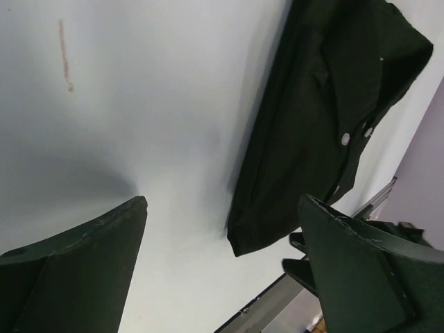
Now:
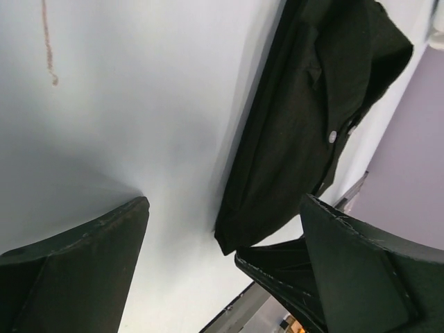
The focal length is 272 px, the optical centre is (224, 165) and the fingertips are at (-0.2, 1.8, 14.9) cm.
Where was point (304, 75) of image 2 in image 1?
[310, 78]
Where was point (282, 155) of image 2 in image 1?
[291, 156]
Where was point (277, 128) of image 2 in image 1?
[285, 130]
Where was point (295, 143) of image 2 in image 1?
[305, 145]
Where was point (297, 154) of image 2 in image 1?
[308, 156]
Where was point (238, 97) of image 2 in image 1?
[245, 97]
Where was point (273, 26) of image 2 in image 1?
[279, 28]
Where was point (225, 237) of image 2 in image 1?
[237, 238]
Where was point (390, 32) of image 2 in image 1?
[405, 33]
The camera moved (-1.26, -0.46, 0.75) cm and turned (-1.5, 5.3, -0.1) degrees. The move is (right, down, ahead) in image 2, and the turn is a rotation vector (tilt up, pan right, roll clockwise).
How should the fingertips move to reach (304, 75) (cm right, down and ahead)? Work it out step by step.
In image 1: (310, 78)
Lens distortion: small
With the camera's turn undone = (310, 78) rotated by (1.5, -5.3, 0.1) degrees = (284, 72)
Parallax in x = 284 − 304 = -20 px
Pixels from centre = 284 − 224 = 60 px
Depth = (focal length × move right − pixels from centre × move ahead) ÷ parallax = (272 × (-1.26) − 60 × 0.75) ÷ (-20) = (-342.72 − 45) ÷ (-20) = -387.72 ÷ (-20) = 19.4 cm
Right of the camera = (x − centre x) × depth ÷ focal length = (304 − 224) × 19.4 ÷ 272 = 5.7 cm
Down from the camera = (y − centre y) × depth ÷ focal length = (75 − 165) × 19.4 ÷ 272 = -6.4 cm
From the fingertips = (right, down, depth) − fingertips = (5.7, -6.4, 19.4) − (-0.2, 1.8, 14.9) = (5.9, -8.2, 4.5) cm
Would the fingertips close on that exact spot? no
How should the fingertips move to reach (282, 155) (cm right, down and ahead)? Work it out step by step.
In image 1: (291, 156)
Lens distortion: small
With the camera's turn undone = (291, 156) rotated by (1.5, -5.3, 0.1) degrees = (265, 149)
Parallax in x = 265 − 282 = -17 px
Pixels from centre = 265 − 224 = 41 px
Depth = (focal length × move right − pixels from centre × move ahead) ÷ parallax = (272 × (-1.26) − 41 × 0.75) ÷ (-17) = (-342.72 − 30.75) ÷ (-17) = -373.47 ÷ (-17) = 22.0 cm
Right of the camera = (x − centre x) × depth ÷ focal length = (282 − 224) × 22.0 ÷ 272 = 4.7 cm
Down from the camera = (y − centre y) × depth ÷ focal length = (155 − 165) × 22.0 ÷ 272 = -0.8 cm
From the fingertips = (right, down, depth) − fingertips = (4.7, -0.8, 22.0) − (-0.2, 1.8, 14.9) = (4.9, -2.6, 7.1) cm
Would the fingertips close on that exact spot? no
